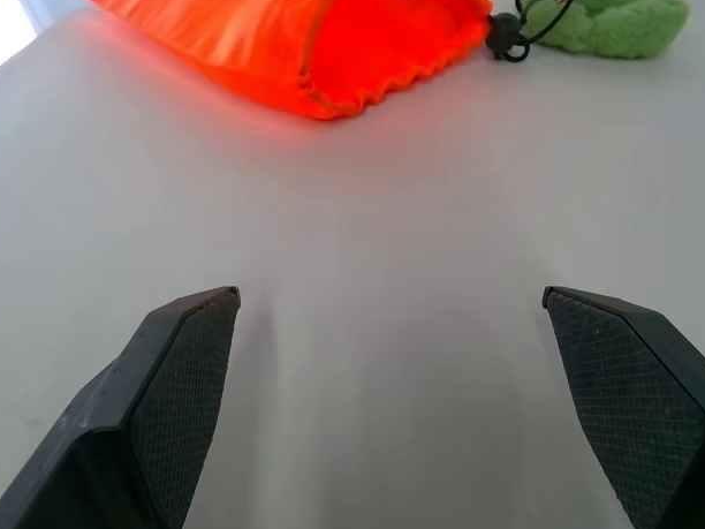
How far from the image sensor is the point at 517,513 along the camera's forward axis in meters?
0.081

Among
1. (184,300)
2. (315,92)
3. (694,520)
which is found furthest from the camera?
(315,92)

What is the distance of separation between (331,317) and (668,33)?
21.5 cm

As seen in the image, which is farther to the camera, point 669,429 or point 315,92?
point 315,92

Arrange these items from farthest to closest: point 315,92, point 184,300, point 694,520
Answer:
point 315,92
point 184,300
point 694,520

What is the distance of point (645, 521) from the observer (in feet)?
0.214

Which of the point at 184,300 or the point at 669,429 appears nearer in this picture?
the point at 669,429

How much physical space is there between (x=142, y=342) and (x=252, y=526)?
45 millimetres

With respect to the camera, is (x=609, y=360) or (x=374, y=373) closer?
(x=609, y=360)

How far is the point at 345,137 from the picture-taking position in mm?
180

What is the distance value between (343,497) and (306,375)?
0.029m

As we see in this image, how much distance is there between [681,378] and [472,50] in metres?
0.207

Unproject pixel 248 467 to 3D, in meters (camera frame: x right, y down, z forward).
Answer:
(-0.022, 0.043, 0.095)

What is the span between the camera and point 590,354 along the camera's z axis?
8.4 centimetres

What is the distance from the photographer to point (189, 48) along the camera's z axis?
195 millimetres

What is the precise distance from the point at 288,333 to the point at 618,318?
7.4 cm

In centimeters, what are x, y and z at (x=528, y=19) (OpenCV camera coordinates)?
(8.9, -12.5, 22.9)

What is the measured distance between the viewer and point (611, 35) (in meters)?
0.212

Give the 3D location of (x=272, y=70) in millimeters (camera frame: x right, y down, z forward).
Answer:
(-30, -73, 171)

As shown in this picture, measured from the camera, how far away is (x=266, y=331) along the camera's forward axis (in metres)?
0.117

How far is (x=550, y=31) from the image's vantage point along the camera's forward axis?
223 millimetres

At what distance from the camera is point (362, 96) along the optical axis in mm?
186

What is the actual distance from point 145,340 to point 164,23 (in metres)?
0.191
